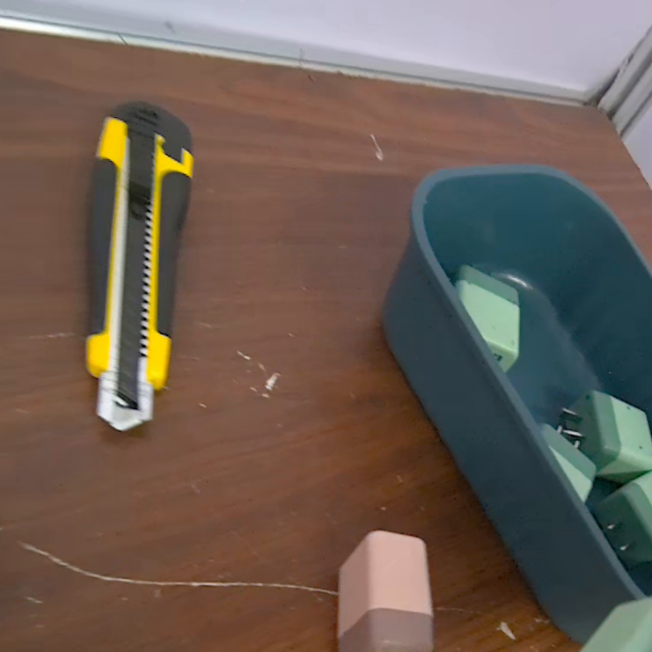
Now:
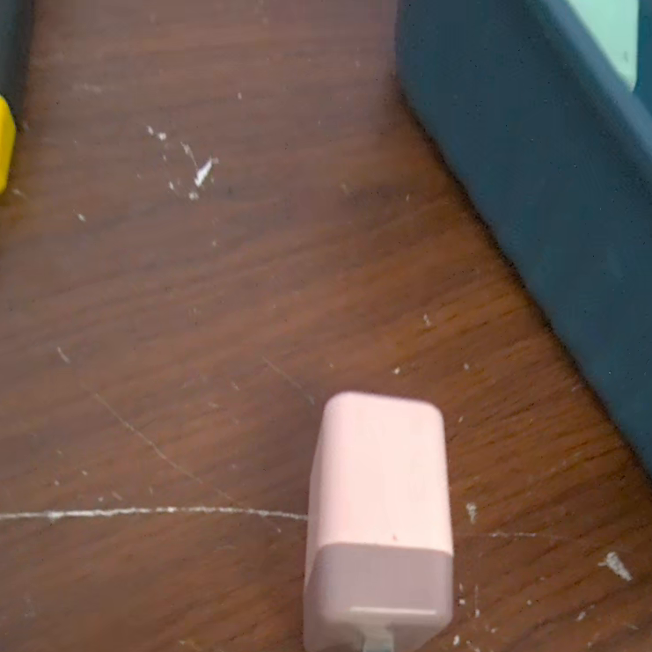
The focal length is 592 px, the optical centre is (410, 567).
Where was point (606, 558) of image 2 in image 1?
[501, 625]
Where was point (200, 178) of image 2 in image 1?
[269, 385]
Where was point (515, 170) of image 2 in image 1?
[454, 404]
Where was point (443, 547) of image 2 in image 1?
[429, 613]
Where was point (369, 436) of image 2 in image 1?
[389, 554]
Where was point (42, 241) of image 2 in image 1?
[181, 418]
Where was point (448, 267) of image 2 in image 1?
[410, 446]
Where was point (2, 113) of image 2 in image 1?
[167, 347]
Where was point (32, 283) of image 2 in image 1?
[176, 444]
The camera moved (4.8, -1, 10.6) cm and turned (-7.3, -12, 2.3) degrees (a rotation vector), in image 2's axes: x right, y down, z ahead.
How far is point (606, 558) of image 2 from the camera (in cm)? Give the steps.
In image 1: (501, 625)
Lens distortion: small
With the camera's turn undone = (501, 625) rotated by (7.3, 12, -2.3) degrees = (634, 544)
Parallax in x = 634 - 606 = 28 px
Pixels from centre = 634 - 410 = 224 px
Depth = (focal length * move right - pixels from centre * move ahead) / parallax = (592 * 4.8 - 224 * 10.6) / 28 = (2841.6 - 2374.4) / 28 = 467.2 / 28 = 16.7 cm
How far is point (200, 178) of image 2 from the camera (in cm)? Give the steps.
In image 1: (269, 385)
Lens distortion: small, but non-square pixels can throw off triangulation
Estimated depth ~ 17.0 cm
